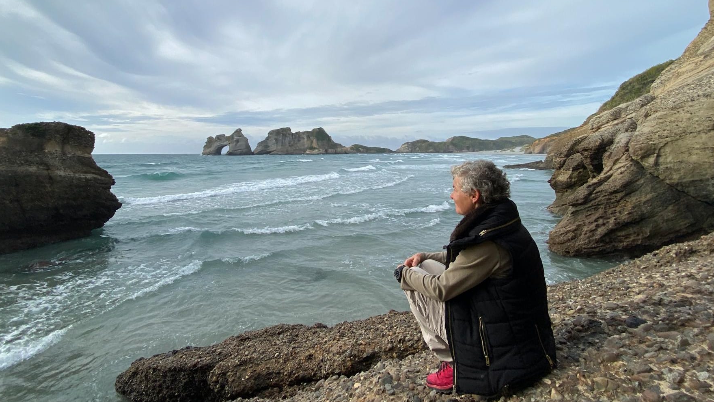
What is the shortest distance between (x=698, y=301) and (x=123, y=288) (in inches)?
431

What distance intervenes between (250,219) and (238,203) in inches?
213

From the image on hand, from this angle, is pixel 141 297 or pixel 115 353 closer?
pixel 115 353

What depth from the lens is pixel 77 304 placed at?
26.6 ft

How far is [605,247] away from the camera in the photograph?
969 centimetres

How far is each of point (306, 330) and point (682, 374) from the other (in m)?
4.57

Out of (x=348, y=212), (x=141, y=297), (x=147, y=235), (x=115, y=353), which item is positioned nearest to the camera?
(x=115, y=353)

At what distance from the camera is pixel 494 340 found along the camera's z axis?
8.28ft

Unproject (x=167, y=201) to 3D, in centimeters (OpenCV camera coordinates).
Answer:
(-1296, 1, 2397)

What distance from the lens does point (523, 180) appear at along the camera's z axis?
110ft

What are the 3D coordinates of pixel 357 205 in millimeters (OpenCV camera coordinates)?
(28, 268, 20302)

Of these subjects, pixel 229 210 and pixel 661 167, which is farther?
pixel 229 210

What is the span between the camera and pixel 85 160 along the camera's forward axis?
14427 mm

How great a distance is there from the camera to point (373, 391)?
330cm

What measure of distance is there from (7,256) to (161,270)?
637cm

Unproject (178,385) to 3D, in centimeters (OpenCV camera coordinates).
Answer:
(-242, 250, 475)

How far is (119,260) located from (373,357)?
10895 mm

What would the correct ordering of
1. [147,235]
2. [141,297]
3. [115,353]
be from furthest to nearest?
[147,235] → [141,297] → [115,353]

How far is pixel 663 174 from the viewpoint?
8754 mm

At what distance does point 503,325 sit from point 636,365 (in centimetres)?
106

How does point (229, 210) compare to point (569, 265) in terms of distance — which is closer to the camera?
point (569, 265)

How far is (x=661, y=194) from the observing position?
8870 millimetres

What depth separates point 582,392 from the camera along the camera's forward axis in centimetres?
252
